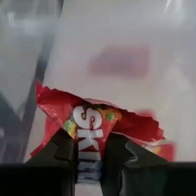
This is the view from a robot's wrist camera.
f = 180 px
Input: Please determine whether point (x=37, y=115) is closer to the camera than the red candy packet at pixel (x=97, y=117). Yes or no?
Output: No
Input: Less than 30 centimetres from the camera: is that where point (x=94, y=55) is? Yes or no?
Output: No
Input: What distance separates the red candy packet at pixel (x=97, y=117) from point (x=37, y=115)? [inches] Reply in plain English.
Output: Between the red candy packet at pixel (x=97, y=117) and point (x=37, y=115), the distance is 10.3 inches.
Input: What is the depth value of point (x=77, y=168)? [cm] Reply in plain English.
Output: Measured from the camera, point (x=77, y=168) is 8.0 centimetres away.
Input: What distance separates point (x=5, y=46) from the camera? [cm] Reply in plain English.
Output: Point (x=5, y=46) appears at a camera distance of 42.2 centimetres.
